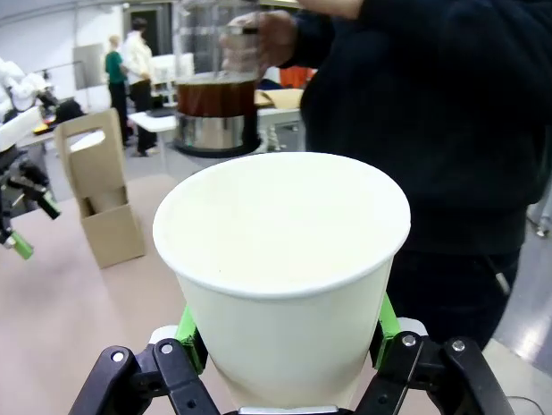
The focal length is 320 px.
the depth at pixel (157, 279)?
44.4 centimeters.
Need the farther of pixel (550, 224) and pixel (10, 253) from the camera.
Pixel (550, 224).
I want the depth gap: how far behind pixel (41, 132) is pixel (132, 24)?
194.3 centimeters.
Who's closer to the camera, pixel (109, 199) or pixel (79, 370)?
Pixel (79, 370).
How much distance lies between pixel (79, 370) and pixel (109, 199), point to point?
33.5 centimeters.
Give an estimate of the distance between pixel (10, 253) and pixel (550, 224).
325.8 centimeters.
